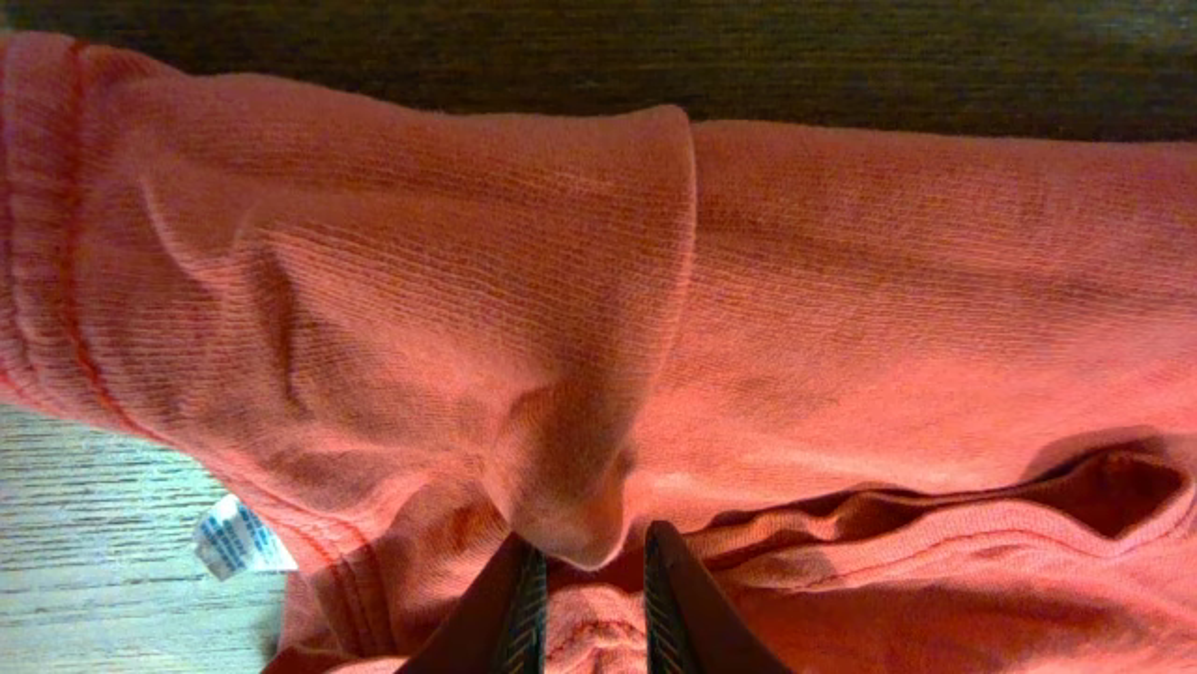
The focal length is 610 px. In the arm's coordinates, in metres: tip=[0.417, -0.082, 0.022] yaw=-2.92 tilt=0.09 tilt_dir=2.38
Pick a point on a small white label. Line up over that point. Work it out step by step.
Small white label: pixel (238, 540)
Spot straight below the gripper: (593, 553)
Error right in the image ~ -0.065 m
Error up in the image ~ -0.013 m, after correcting for the viewing angle (in raw pixels, the point is above the landing spot)
Image right, in the arm's axes = (cos(yaw), sin(yaw)) = (cos(-2.92), sin(-2.92)) = (-0.976, -0.220)
Image up, in the arm's axes = (-sin(yaw), cos(yaw)) = (0.220, -0.976)
Move = error right * image right + error up * image up = -0.065 * (-0.976, -0.220) + (-0.013) * (0.220, -0.976) = (0.061, 0.027) m
Target = tip + move = (0.417, -0.082) + (0.061, 0.027) = (0.478, -0.055) m
Distance to move = sqrt(0.061**2 + 0.027**2) = 0.067 m
Already lined up (within 0.02 m)? 0.067 >= 0.02, so no
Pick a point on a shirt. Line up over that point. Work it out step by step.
Shirt: pixel (560, 506)
Spot straight below the gripper: (593, 553)
Error right in the image ~ -0.005 m
Error up in the image ~ 0.015 m
Image right, in the arm's axes = (cos(yaw), sin(yaw)) = (cos(-2.92), sin(-2.92)) = (-0.976, -0.220)
Image up, in the arm's axes = (-sin(yaw), cos(yaw)) = (0.220, -0.976)
Move = error right * image right + error up * image up = -0.005 * (-0.976, -0.220) + 0.015 * (0.220, -0.976) = (0.008, -0.014) m
Target = tip + move = (0.417, -0.082) + (0.008, -0.014) = (0.425, -0.096) m
Distance to move = sqrt(0.008**2 + (-0.014)**2) = 0.016 m
Already lined up (within 0.02 m)? 0.016 < 0.02, so yes
